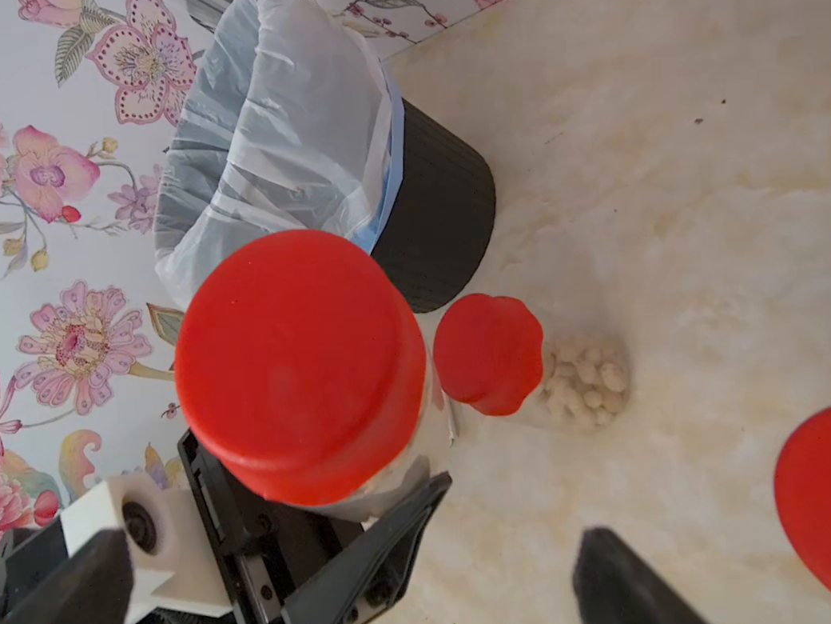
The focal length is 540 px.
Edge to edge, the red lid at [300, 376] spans 5.9 centimetres.
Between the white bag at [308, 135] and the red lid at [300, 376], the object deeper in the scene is the white bag.
